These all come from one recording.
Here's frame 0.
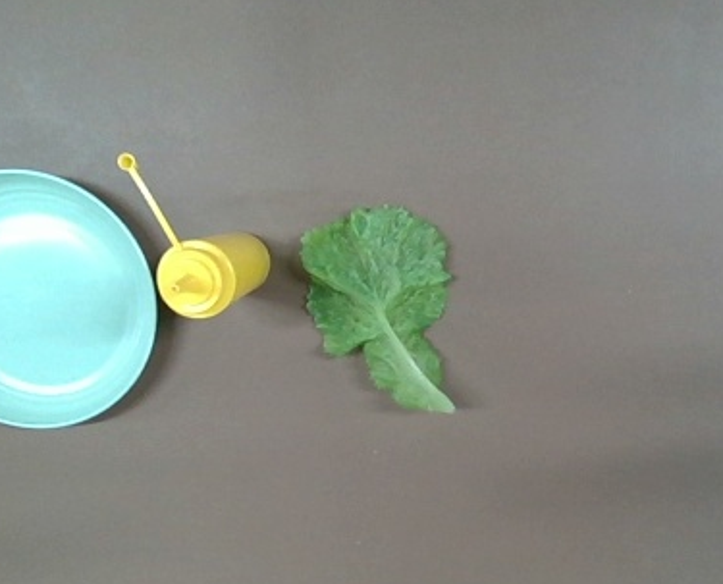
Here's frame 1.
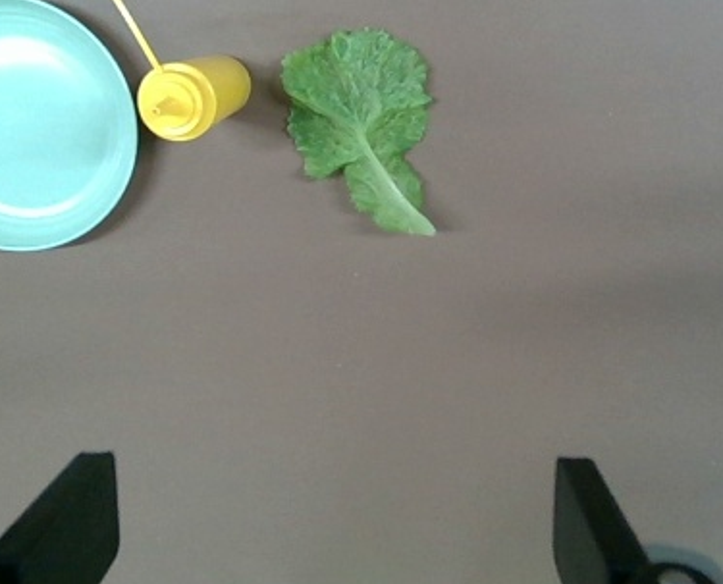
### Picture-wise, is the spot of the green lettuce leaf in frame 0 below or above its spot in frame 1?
below

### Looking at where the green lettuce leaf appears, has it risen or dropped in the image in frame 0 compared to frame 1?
dropped

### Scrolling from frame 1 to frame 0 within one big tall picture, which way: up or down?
up

